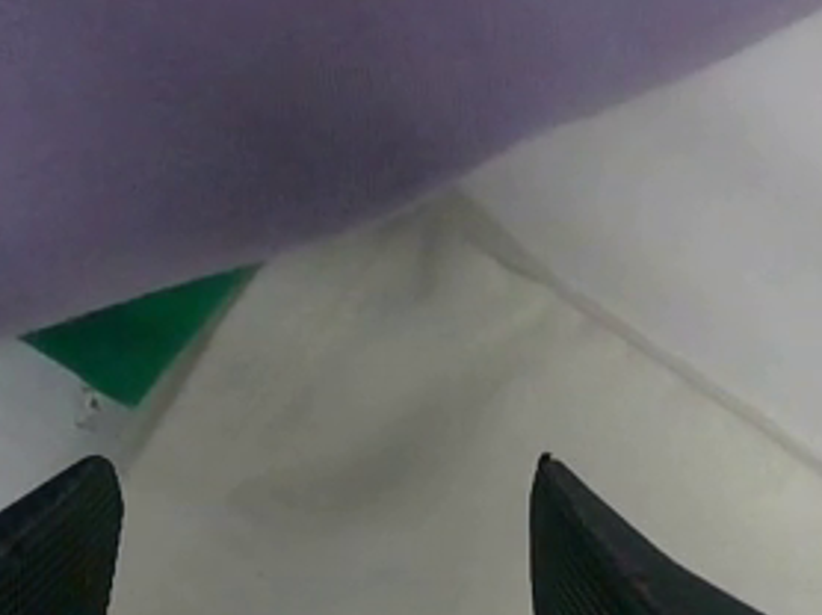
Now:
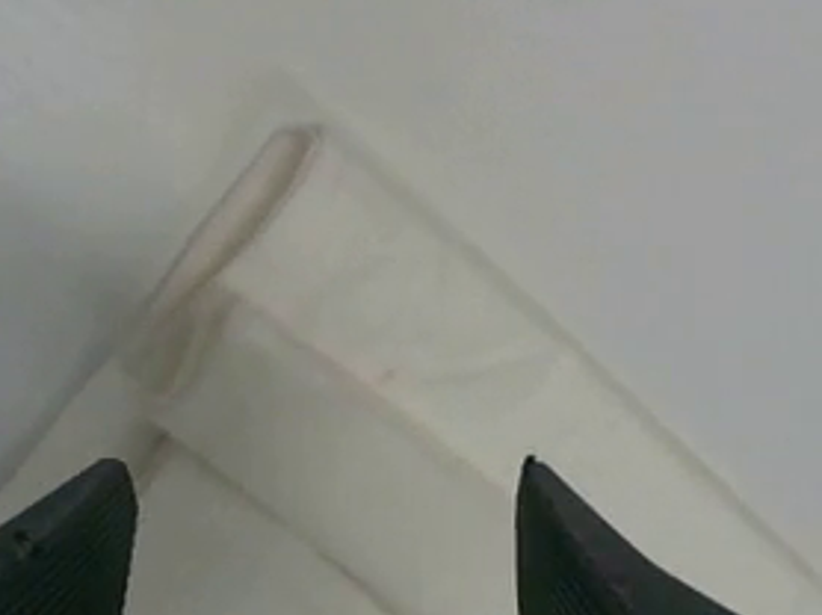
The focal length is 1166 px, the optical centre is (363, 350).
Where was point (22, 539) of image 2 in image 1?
on the gripper
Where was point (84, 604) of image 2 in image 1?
on the gripper
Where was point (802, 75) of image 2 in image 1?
out of view
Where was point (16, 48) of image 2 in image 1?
out of view
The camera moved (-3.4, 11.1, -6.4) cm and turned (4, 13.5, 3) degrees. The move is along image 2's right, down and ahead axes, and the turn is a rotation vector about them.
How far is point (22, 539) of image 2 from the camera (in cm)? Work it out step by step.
Same point in image 1: it moves with the camera, so can't triangulate
Estimated depth ~ 11.4 cm
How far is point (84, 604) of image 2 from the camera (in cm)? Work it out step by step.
Same point in image 1: it moves with the camera, so can't triangulate
Estimated depth ~ 12.7 cm
